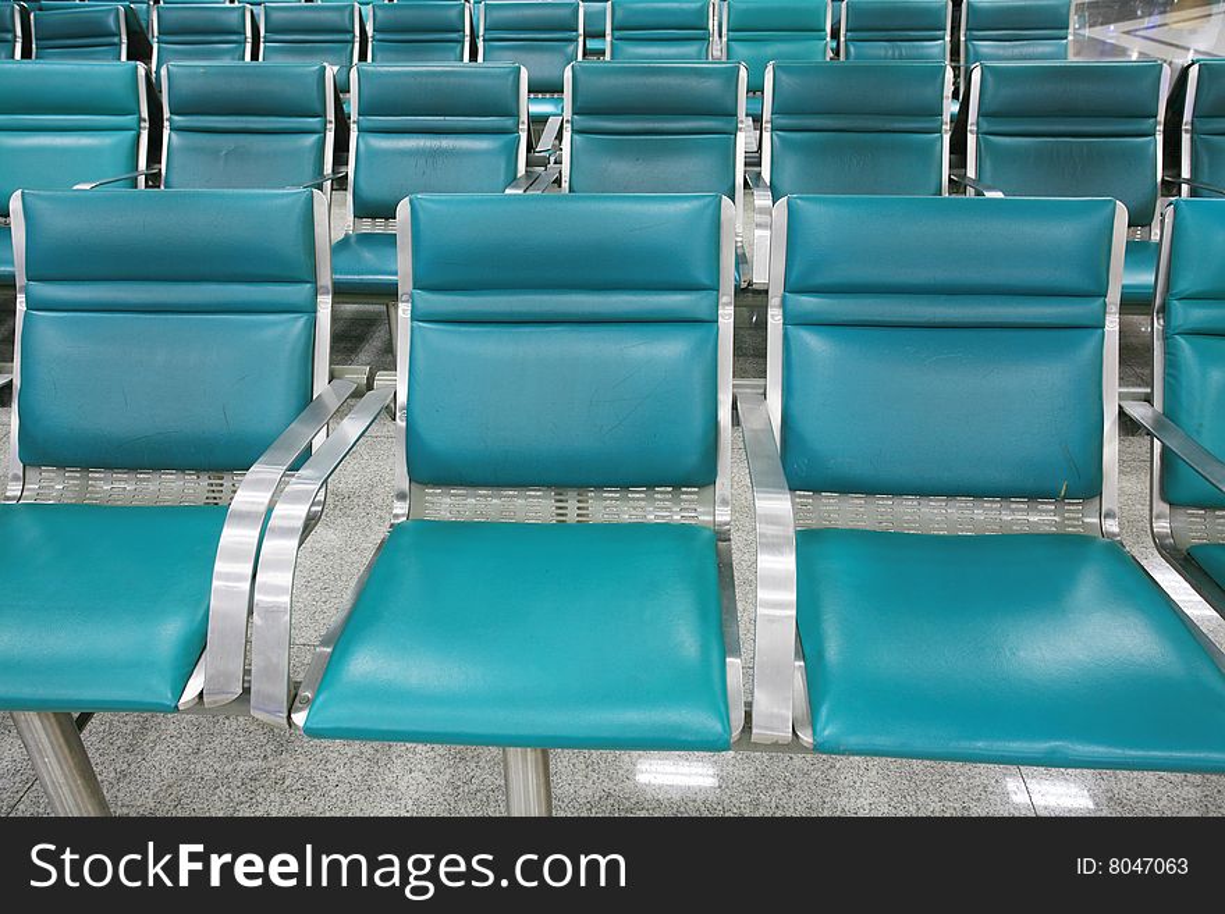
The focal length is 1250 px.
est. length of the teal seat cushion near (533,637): 1.5ft
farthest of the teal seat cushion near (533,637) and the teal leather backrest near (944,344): The teal leather backrest
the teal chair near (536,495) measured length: 2.9ft
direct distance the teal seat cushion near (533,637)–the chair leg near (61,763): 2.1ft
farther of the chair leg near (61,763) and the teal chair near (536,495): The teal chair
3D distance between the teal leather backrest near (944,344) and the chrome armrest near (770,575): 1.9ft
